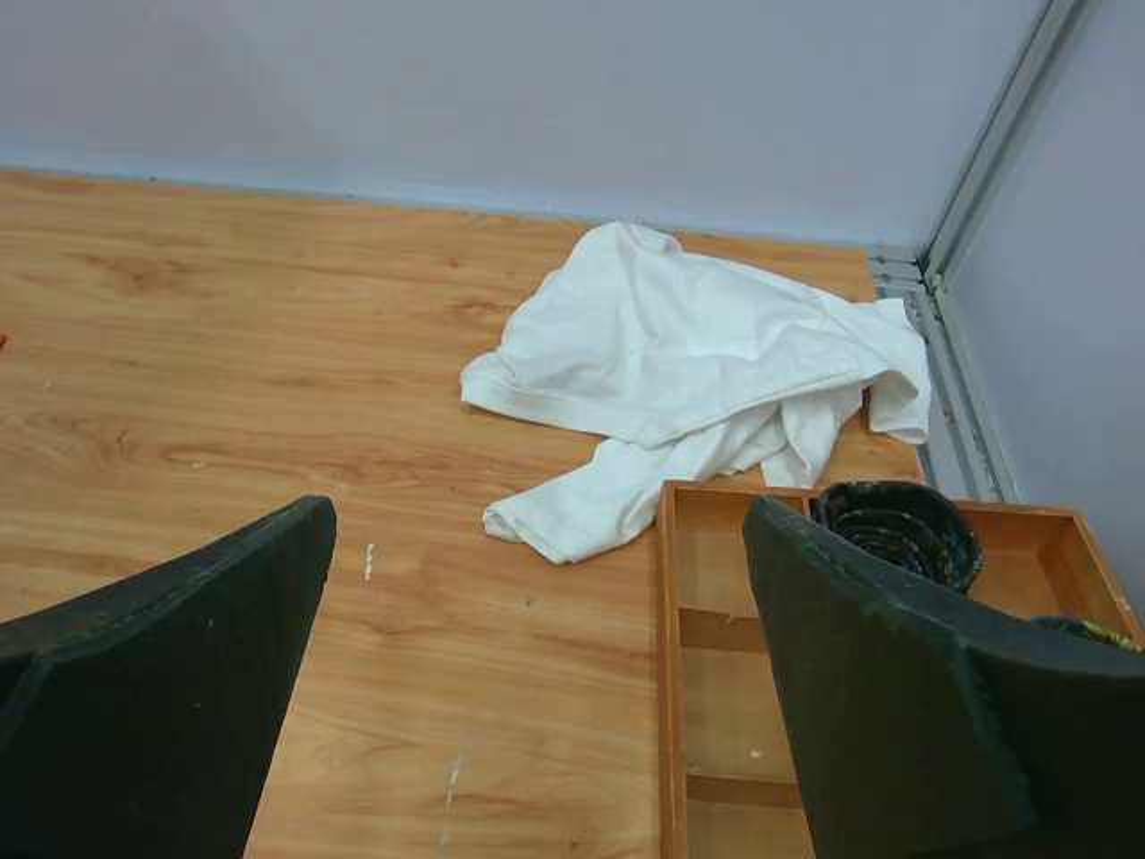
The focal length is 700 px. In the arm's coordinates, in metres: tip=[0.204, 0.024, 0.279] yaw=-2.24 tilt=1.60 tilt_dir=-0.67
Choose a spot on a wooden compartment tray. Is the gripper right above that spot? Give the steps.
Wooden compartment tray: at (729, 791)
Spot straight below the gripper: (539, 820)
Gap right in the picture ≈ 0.096 m
Gap up in the picture ≈ 0.011 m
Picture right, in the arm's axes = (cos(yaw), sin(yaw)) = (cos(-2.24), sin(-2.24)) = (-0.620, -0.784)
Picture up, in the arm's axes = (-sin(yaw), cos(yaw)) = (0.784, -0.620)
Move = gap right * picture right + gap up * picture up = 0.096 * (-0.620, -0.784) + 0.011 * (0.784, -0.620) = (-0.051, -0.082) m
New position = tip + move = (0.204, 0.024) + (-0.051, -0.082) = (0.153, -0.058) m
Distance to move = sqrt((-0.051)^2 + (-0.082)^2) = 0.097 m
Lined up (within 0.02 m)? 0.097 >= 0.02, so no
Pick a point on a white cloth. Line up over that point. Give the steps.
White cloth: at (709, 365)
Spot straight below the gripper: (539, 820)
Gap right in the picture ≈ 0.115 m
Gap up in the picture ≈ 0.283 m
Picture right, in the arm's axes = (cos(yaw), sin(yaw)) = (cos(-2.24), sin(-2.24)) = (-0.620, -0.784)
Picture up, in the arm's axes = (-sin(yaw), cos(yaw)) = (0.784, -0.620)
Move = gap right * picture right + gap up * picture up = 0.115 * (-0.620, -0.784) + 0.283 * (0.784, -0.620) = (0.151, -0.266) m
New position = tip + move = (0.204, 0.024) + (0.151, -0.266) = (0.355, -0.242) m
Distance to move = sqrt(0.151^2 + (-0.266)^2) = 0.306 m
Lined up before moving (within 0.02 m)? 0.306 >= 0.02, so no
